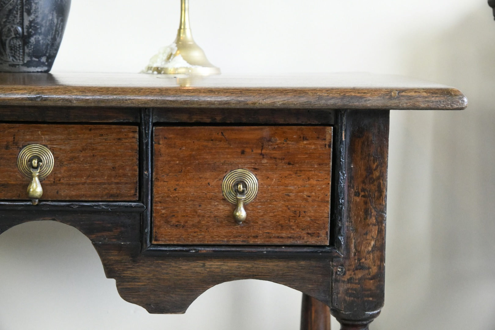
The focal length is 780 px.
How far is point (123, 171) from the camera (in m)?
0.903
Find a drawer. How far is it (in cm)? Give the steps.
Pixel: (272, 169)
Endpoints: (153, 187), (330, 182)
Apparent size = sqrt((330 - 153)^2 + (187 - 182)^2) = 177 px
Physical size: about 20.6 cm
Distance = focal length * physical size / apparent size = 780 * 20.6 / 177 = 90.8 cm
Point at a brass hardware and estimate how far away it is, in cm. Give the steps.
Pixel: (35, 168)
Endpoints: (34, 205), (35, 144)
Apparent size = sqrt((35 - 34)^2 + (205 - 144)^2) = 61 px
Physical size: about 7.0 cm
Distance = focal length * physical size / apparent size = 780 * 7.0 / 61 = 89.5 cm
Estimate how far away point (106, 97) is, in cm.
84.4
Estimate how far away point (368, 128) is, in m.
0.902
